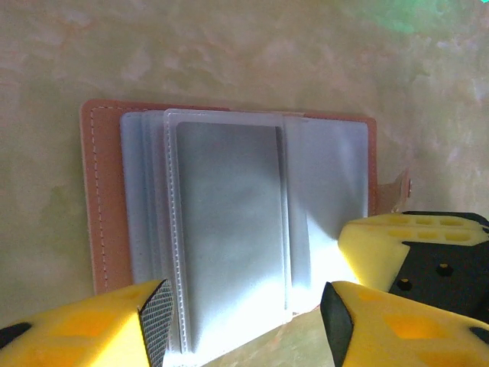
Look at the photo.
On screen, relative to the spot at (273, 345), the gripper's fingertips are higher.
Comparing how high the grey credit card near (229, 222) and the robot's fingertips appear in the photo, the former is higher.
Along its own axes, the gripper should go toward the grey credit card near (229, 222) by 0.3 inches to the left and 0.0 inches up.
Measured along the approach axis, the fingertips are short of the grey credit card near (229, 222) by 1.1 inches.
